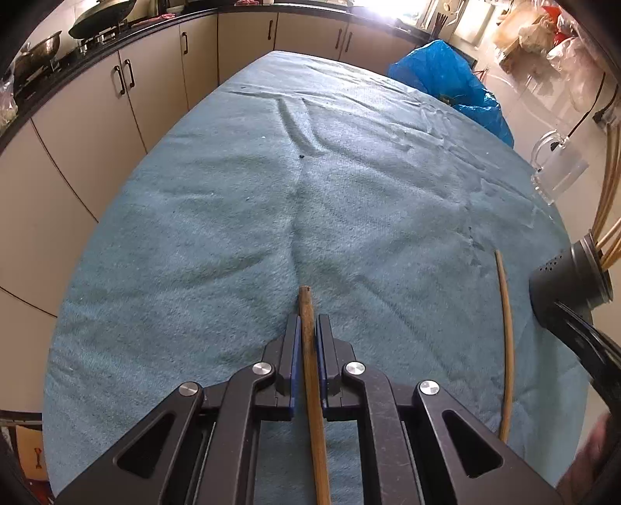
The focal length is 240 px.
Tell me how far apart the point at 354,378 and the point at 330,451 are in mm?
68

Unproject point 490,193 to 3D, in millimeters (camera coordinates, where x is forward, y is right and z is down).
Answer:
(235, 237, -87)

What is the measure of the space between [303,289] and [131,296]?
0.348 feet

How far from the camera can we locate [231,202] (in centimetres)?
15.6

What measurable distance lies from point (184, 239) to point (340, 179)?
12.6 cm

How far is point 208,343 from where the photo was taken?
0.375 feet

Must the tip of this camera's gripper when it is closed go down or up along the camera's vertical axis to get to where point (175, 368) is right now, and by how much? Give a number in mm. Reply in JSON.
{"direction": "down", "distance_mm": 23}

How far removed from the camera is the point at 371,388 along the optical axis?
0.226 feet

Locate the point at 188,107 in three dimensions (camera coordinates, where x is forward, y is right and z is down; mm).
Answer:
(982, -657, -830)

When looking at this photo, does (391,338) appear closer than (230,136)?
Yes

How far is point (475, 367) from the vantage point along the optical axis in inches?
5.27

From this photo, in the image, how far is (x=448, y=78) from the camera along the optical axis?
0.466 meters

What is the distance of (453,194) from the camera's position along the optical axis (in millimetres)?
210

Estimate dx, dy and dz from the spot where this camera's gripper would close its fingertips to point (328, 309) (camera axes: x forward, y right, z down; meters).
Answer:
(0.005, 0.012, -0.006)

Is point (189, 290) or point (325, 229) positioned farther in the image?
point (325, 229)

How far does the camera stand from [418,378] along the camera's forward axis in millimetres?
126

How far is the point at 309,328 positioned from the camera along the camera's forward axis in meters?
0.124

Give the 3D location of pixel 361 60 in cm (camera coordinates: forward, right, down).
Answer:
(93.1, 28.6, -107.8)

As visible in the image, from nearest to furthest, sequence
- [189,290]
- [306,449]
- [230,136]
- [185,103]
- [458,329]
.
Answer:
1. [306,449]
2. [189,290]
3. [458,329]
4. [230,136]
5. [185,103]

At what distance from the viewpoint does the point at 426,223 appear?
0.596 ft

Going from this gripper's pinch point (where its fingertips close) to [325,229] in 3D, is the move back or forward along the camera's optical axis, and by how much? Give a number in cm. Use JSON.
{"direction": "forward", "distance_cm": 2.9}

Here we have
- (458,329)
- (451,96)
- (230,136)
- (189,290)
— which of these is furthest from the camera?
(451,96)

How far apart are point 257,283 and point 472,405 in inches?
6.98

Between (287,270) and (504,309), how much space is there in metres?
0.196

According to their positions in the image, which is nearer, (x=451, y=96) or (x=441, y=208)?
(x=441, y=208)

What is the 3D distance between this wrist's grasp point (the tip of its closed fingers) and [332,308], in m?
0.017

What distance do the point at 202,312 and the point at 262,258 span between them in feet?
0.157
